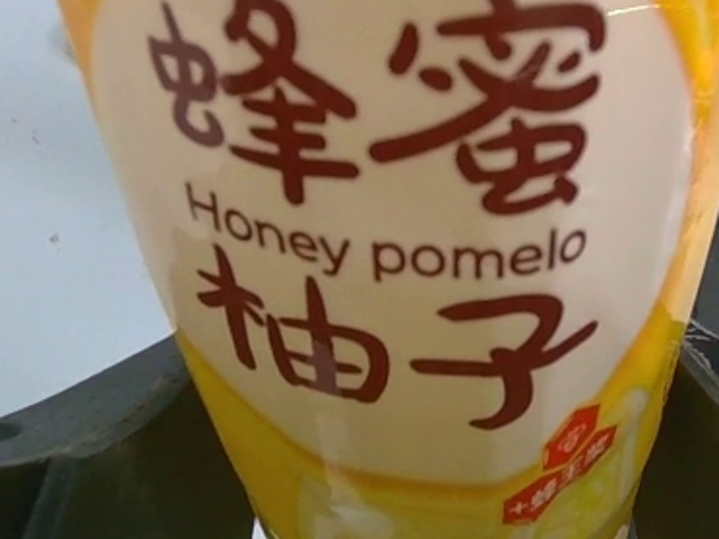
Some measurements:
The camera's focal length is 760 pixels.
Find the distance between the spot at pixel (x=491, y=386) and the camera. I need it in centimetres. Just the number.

7.5

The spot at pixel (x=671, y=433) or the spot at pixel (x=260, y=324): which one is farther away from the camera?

spot at pixel (x=671, y=433)

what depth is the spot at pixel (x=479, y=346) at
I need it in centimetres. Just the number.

7.1

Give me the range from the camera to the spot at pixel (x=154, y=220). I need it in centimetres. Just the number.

7.6

